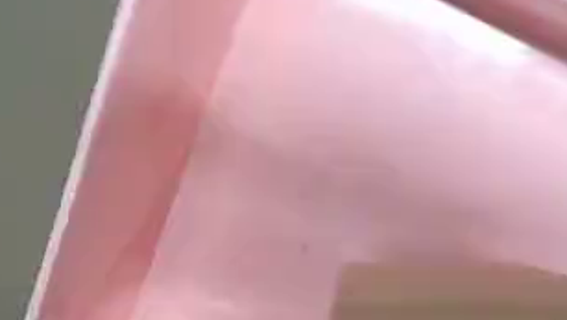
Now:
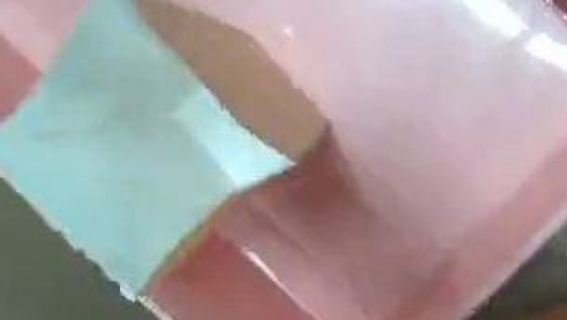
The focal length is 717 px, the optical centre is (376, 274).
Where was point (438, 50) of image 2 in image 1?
out of view
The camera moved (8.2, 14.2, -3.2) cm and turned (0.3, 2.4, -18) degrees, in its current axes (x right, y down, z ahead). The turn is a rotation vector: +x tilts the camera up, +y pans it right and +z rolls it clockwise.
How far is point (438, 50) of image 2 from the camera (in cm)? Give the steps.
Match in image 1: out of view, so can't triangulate
Estimated depth ≈ 37.3 cm
